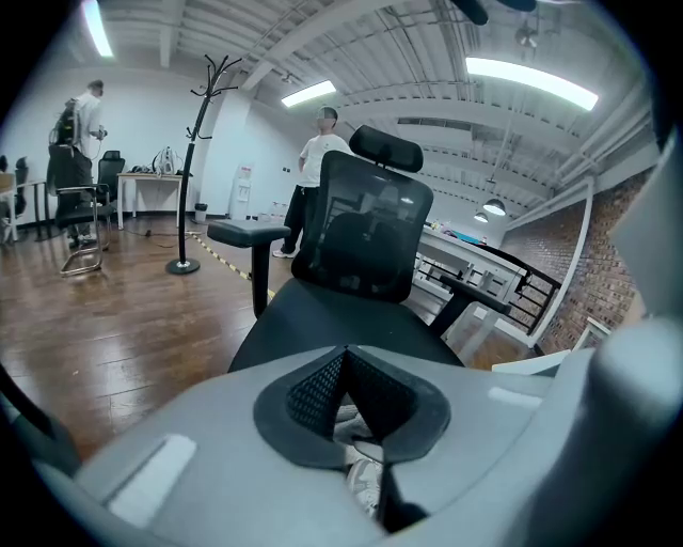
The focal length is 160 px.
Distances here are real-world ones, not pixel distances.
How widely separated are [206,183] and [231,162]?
1.997 ft

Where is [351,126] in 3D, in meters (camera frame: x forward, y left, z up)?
(3.299, -0.246, 3.624)

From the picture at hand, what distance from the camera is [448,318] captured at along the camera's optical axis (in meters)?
0.44

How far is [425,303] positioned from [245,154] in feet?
13.37

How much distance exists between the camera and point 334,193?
591 mm

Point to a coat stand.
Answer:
[186,194]

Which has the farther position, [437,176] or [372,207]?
[437,176]

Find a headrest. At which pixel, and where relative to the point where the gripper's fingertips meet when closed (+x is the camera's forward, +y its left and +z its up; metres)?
[386, 147], offset (0.534, -0.205, 0.629)

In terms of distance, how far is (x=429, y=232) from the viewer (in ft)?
2.28

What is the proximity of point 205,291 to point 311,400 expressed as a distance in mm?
1247

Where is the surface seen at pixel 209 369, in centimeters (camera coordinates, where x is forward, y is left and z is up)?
(49.7, 55.4, -42.0)

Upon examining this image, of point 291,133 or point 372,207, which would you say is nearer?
point 372,207

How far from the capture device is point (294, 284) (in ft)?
1.64

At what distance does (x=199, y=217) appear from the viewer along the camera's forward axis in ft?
7.22

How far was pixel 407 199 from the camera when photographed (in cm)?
63.8

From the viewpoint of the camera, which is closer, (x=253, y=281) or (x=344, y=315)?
(x=253, y=281)

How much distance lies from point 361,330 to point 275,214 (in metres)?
3.92

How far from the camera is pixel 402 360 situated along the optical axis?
0.09 metres

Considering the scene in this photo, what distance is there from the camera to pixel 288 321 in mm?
316
